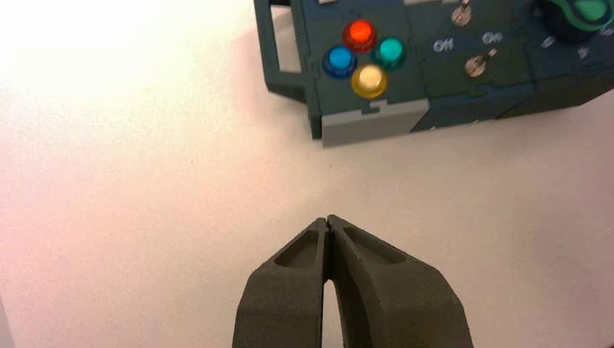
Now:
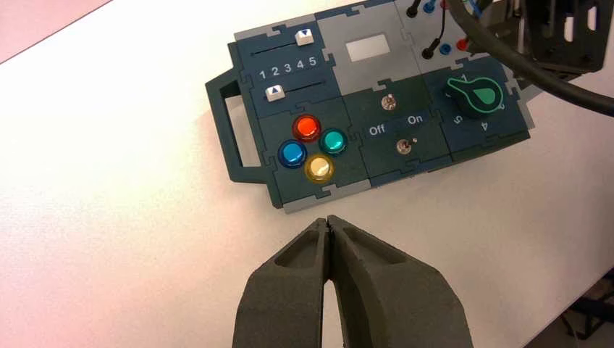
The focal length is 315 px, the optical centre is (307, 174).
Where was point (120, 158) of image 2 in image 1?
[153, 72]
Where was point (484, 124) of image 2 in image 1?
[582, 50]
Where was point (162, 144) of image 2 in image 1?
[198, 62]
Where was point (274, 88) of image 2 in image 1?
out of view
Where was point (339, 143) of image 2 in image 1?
[397, 55]
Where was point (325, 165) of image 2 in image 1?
[377, 78]
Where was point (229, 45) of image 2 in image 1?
out of view
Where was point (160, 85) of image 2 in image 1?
[205, 2]
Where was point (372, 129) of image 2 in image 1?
[437, 44]
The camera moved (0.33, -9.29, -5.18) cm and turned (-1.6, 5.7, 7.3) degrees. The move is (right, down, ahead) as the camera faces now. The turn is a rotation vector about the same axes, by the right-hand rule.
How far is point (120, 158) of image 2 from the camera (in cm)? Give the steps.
Same point in image 1: (153, 72)
Lens distortion: small
With the camera's turn undone = (153, 72) rotated by (1.6, -5.7, -7.3) degrees = (97, 80)
Parallax in y = 80 - 158 = -78 px
Pixels from centre = 80 - 174 = -94 px
Depth = (focal length * move down - pixels from centre * move ahead) / parallax = (315 * (-9.29) - (-94) * (-5.18)) / (-78) = (-2926.35 - 486.92) / (-78) = -3413.27 / (-78) = 43.8 cm
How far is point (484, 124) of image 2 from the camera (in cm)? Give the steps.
Same point in image 1: (582, 50)
Lens distortion: small
With the camera's turn undone = (582, 50) rotated by (1.6, -5.7, -7.3) degrees = (517, 19)
Parallax in y = 19 - 124 = -105 px
Pixels from centre = 19 - 174 = -155 px
Depth = (focal length * move down - pixels from centre * move ahead) / parallax = (315 * (-9.29) - (-155) * (-5.18)) / (-105) = (-2926.35 - 802.9) / (-105) = -3729.25 / (-105) = 35.5 cm
